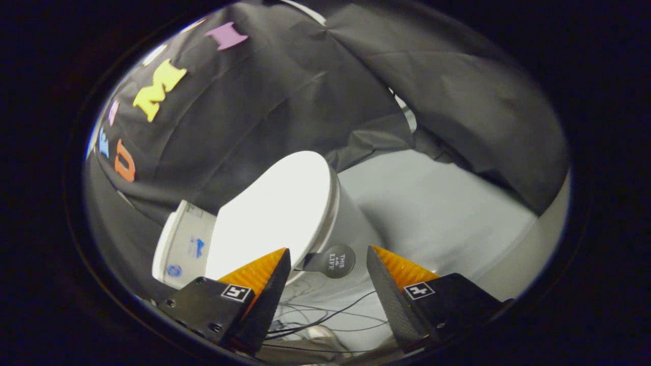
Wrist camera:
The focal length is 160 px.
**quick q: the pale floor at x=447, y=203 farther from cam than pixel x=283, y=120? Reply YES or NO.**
NO.

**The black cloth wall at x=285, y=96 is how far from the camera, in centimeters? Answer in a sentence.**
The black cloth wall at x=285, y=96 is at a depth of 73.2 centimeters.

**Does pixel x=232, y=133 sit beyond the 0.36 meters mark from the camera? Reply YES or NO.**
YES.

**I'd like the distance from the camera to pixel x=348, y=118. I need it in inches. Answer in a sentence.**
From the lens, pixel x=348, y=118 is about 32.9 inches away.

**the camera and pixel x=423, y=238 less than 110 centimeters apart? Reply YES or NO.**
YES.

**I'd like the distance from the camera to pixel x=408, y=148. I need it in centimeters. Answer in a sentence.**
Looking through the camera, pixel x=408, y=148 is about 80.7 centimeters away.

